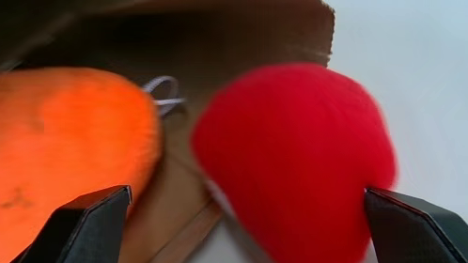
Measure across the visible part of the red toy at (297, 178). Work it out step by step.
Real span ≈ 5.0 cm
Edge pixels: (234, 214), (385, 129)
Span in the image = √((385 - 234)² + (214 - 129)²) = 173 px
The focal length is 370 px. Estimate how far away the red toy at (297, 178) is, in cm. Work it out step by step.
Distance from the camera = focal length × real span / span in the image = 370 × 5.0 / 173 = 10.7 cm
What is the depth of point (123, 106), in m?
0.135
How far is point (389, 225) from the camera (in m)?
0.085
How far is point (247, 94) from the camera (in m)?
0.109
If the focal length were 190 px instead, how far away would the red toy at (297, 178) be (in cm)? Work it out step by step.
Distance from the camera = focal length × real span / span in the image = 190 × 5.0 / 173 = 5.5 cm
